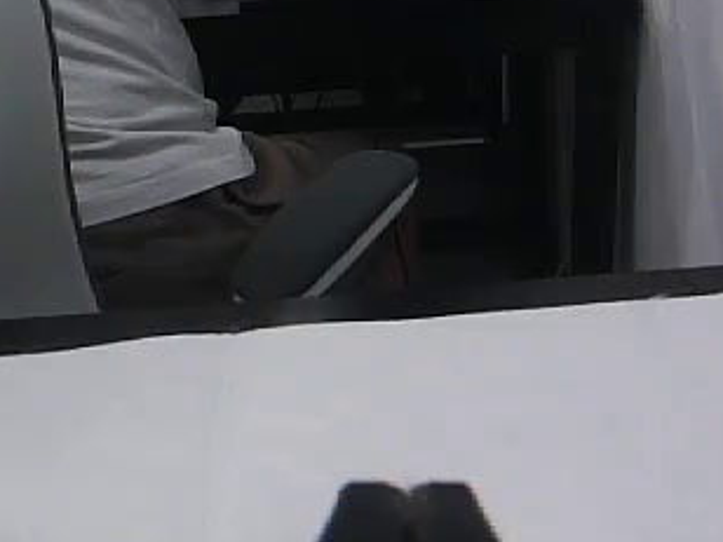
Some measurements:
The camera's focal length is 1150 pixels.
nearer item, the spot at (x=707, y=113) vs the spot at (x=278, y=484): The spot at (x=278, y=484).
the spot at (x=707, y=113) to the spot at (x=550, y=306) straight line: 31 cm.
the spot at (x=477, y=369) camera distance: 59 cm.
estimated depth of the spot at (x=566, y=446): 54 cm.
the spot at (x=550, y=306) camera distance: 65 cm.
